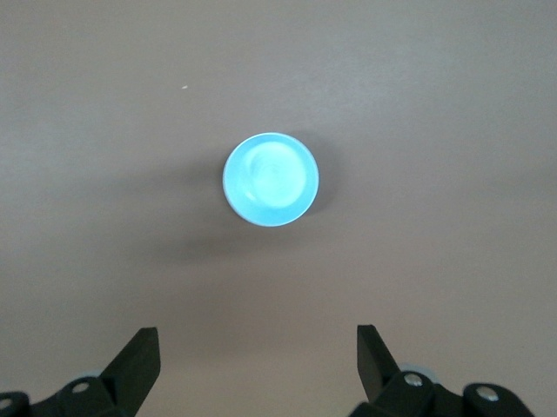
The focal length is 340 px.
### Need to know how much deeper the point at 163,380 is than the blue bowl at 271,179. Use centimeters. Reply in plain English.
The difference in camera distance, the point at 163,380 minus the blue bowl at 271,179, is 9cm.

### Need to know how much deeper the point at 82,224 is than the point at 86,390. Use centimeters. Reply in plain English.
The difference in camera distance, the point at 82,224 minus the point at 86,390, is 39cm.

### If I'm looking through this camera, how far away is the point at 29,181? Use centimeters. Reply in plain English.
Measured from the camera, the point at 29,181 is 48cm away.

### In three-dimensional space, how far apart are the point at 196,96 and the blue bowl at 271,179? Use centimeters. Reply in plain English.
In the real scene, the point at 196,96 and the blue bowl at 271,179 are separated by 15cm, point to point.

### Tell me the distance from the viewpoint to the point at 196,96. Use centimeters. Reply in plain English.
From where the picture was taken, the point at 196,96 is about 45cm away.

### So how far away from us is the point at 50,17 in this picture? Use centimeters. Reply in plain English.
From where the picture was taken, the point at 50,17 is about 43cm away.

